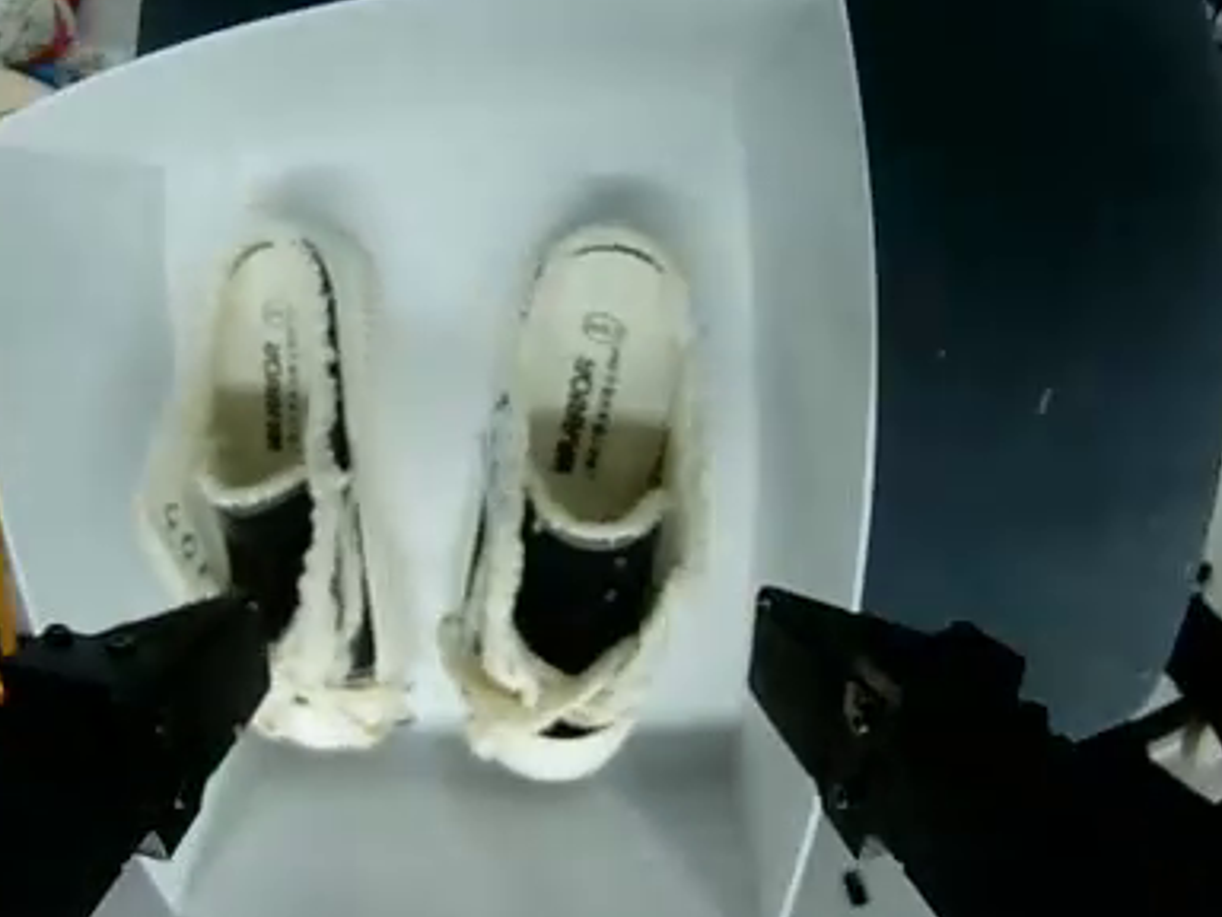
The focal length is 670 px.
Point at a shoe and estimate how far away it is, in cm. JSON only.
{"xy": [583, 571], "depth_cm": 24.1}
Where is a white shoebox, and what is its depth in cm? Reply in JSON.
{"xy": [447, 125], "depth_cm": 28.7}
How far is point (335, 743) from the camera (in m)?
0.290
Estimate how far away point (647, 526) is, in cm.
23.1
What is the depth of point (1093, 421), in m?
0.275
